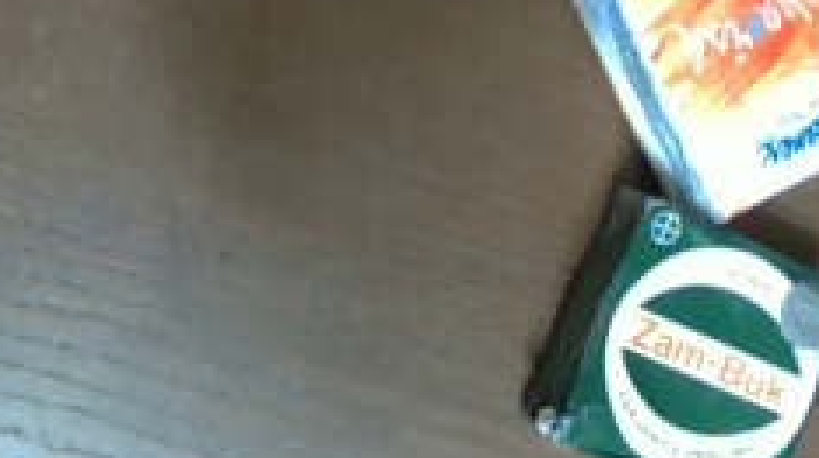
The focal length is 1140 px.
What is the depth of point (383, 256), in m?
0.27
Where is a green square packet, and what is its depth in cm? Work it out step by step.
Location: (694, 337)
Edge pixels: (564, 302), (813, 405)
Apparent span = sqrt((813 - 564)^2 + (405 - 302)^2) = 269 px
True span ≈ 6.5 cm
Distance = focal length * true span / apparent span = 1140 * 6.5 / 269 = 27.5 cm
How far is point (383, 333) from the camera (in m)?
0.27
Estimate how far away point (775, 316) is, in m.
0.28
